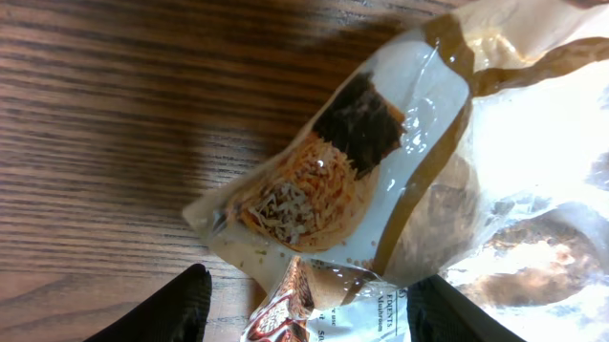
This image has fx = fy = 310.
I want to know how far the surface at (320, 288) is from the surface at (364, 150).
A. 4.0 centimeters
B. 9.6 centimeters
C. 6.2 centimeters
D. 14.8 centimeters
A

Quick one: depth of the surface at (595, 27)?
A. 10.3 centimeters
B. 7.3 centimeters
B

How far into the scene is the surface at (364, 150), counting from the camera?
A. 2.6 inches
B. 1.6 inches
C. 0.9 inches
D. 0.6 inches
A

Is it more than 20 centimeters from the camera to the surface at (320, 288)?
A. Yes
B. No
B

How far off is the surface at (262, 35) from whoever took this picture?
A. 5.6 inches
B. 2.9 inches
B

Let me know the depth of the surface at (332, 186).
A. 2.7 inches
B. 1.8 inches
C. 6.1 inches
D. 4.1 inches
A

